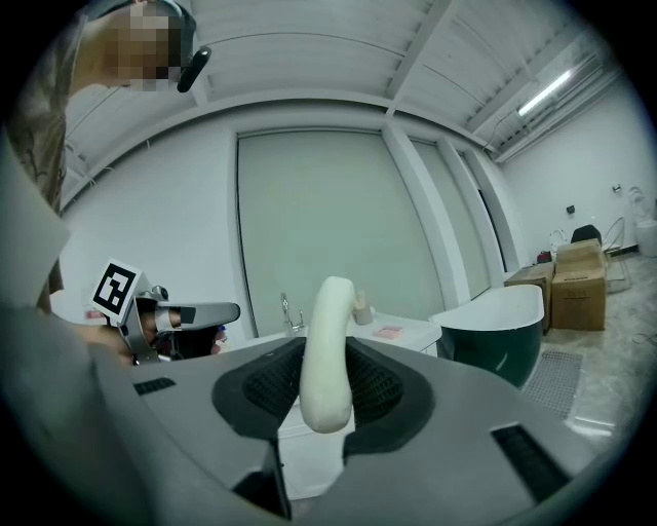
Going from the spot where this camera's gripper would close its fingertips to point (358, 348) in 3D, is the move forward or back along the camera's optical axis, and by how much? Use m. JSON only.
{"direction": "back", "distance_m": 0.020}

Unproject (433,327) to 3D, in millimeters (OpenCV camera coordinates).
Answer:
(388, 244, 490)

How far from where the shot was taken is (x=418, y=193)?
1352 millimetres

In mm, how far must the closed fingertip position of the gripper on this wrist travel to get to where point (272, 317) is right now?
965

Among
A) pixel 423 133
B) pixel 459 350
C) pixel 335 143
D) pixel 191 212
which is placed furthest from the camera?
pixel 423 133

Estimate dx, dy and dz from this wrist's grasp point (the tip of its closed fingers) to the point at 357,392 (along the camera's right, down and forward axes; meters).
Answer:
(0.024, 0.026, -0.030)

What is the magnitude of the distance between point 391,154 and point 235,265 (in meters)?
1.955

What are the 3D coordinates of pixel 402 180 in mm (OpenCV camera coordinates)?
(797, -885, 1480)

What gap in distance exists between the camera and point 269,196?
1122mm

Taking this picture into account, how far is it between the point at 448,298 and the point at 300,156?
188.5 centimetres

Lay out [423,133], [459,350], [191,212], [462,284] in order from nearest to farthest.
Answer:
1. [459,350]
2. [191,212]
3. [462,284]
4. [423,133]

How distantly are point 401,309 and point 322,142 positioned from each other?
176.3 centimetres

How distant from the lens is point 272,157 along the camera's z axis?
1210mm

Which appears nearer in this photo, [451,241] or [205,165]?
[205,165]

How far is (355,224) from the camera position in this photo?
4.009 feet

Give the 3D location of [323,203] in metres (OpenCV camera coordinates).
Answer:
(-0.045, -0.467, 1.205)

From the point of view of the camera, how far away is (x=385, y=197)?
4.465ft

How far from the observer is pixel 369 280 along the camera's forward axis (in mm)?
1141

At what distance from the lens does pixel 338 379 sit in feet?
0.262

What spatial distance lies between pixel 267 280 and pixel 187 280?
1.644 feet

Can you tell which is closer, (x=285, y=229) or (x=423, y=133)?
(x=285, y=229)

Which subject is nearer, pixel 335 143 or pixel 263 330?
pixel 263 330

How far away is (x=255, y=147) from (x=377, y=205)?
128.9 cm

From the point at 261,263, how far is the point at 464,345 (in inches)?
52.85

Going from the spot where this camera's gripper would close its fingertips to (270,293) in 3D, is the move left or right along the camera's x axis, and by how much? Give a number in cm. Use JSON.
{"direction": "left", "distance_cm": 38.2}

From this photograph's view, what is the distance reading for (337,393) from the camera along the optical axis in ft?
0.242

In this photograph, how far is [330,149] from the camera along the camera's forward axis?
4.487 ft
